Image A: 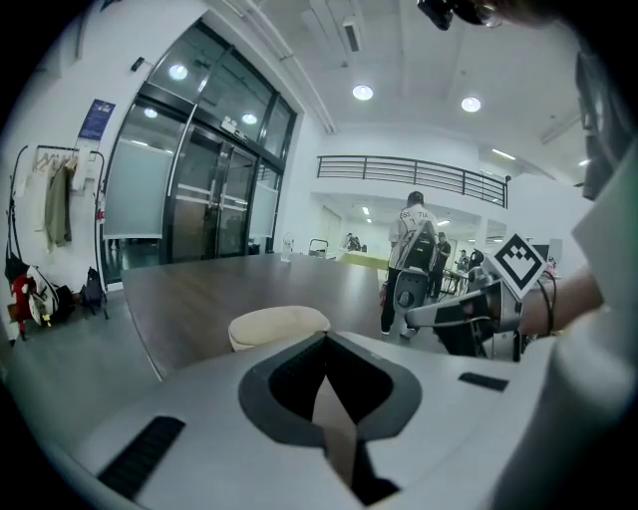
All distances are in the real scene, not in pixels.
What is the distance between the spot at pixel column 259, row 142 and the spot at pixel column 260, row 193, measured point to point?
Roughly 1.21 meters
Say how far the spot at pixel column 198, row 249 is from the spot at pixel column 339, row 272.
Roughly 2.63 meters
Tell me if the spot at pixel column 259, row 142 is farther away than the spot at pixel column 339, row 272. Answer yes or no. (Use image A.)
Yes
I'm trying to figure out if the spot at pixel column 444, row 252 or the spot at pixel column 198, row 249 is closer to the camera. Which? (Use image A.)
The spot at pixel column 198, row 249
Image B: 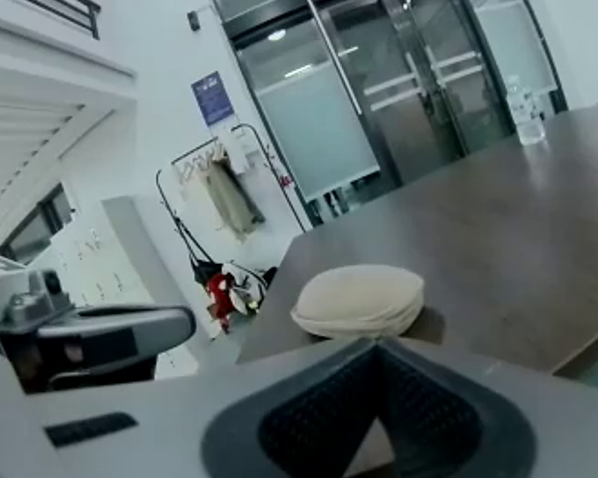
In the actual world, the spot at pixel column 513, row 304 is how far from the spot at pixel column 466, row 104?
Roughly 3.12 meters
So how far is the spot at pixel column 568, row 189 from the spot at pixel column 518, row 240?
Roughly 0.14 meters
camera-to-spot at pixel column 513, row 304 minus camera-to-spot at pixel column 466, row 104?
Roughly -2.20 meters
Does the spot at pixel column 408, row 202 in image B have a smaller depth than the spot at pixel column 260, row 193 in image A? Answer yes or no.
Yes
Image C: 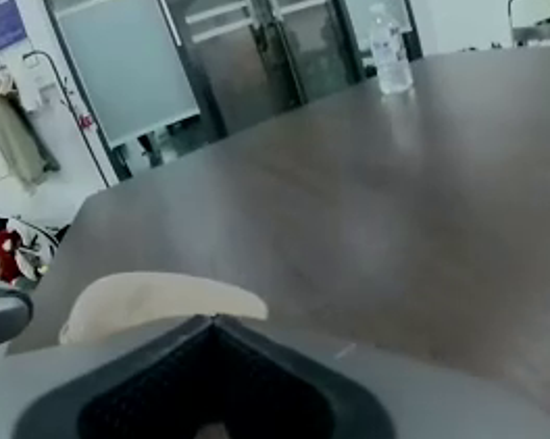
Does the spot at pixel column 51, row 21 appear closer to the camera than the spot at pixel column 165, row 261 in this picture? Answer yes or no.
No
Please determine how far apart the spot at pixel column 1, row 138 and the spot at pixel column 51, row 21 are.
Roughly 1.17 meters
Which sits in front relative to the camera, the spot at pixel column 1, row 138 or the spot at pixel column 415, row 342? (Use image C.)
The spot at pixel column 415, row 342
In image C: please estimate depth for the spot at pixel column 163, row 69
Roughly 2.37 meters
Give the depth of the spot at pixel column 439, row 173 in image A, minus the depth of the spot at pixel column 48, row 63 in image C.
1.49 meters
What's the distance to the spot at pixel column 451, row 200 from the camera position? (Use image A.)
Roughly 3.08 meters
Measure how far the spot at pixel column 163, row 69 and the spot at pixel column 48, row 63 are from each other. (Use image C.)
Roughly 0.97 meters
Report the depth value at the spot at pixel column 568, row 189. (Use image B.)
Roughly 0.26 meters
